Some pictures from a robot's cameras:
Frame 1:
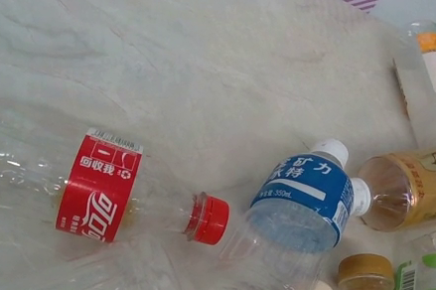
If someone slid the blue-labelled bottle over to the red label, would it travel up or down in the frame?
Up

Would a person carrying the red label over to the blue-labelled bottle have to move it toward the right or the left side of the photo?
Right

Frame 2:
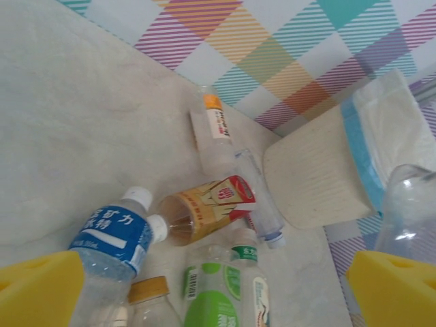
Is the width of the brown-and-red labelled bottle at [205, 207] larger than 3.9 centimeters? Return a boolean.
True

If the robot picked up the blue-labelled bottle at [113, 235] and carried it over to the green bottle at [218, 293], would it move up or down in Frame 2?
Down

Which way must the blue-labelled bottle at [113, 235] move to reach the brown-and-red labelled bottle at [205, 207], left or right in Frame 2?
Right

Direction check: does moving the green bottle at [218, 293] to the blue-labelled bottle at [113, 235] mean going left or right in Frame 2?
Left

